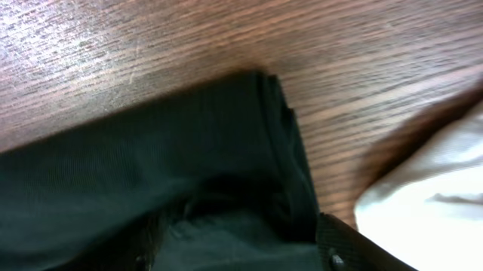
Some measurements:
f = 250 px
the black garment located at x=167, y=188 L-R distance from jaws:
3.7 centimeters to the left
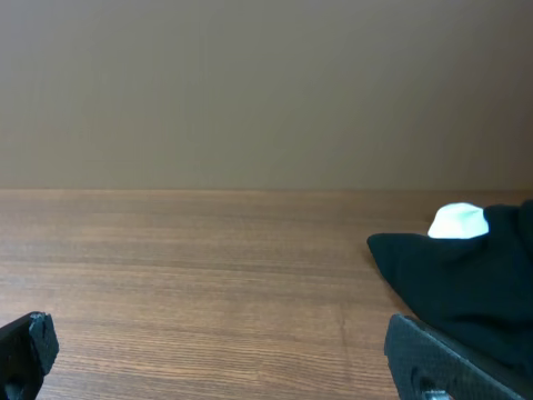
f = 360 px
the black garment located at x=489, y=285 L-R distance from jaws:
26.6 centimeters to the right
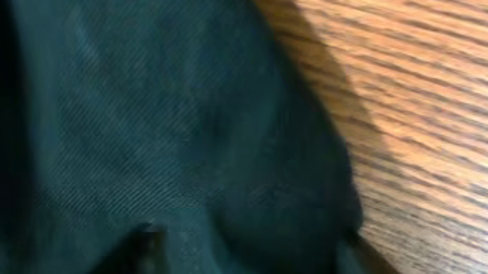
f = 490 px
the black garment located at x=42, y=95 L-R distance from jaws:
4.8 centimeters to the left
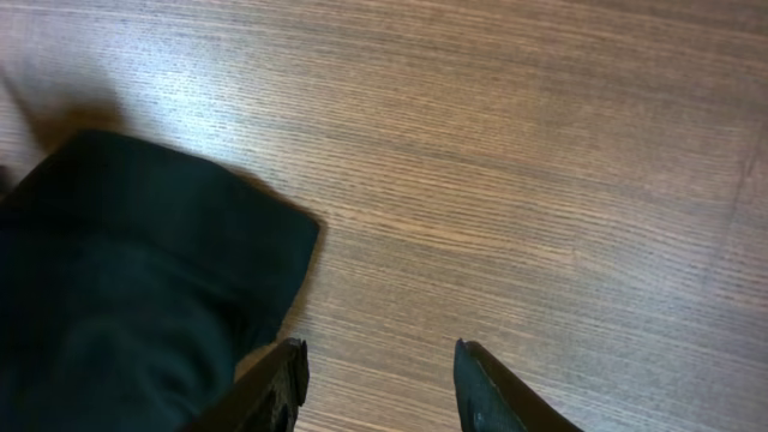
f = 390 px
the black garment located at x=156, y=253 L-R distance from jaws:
14.6 centimeters to the left
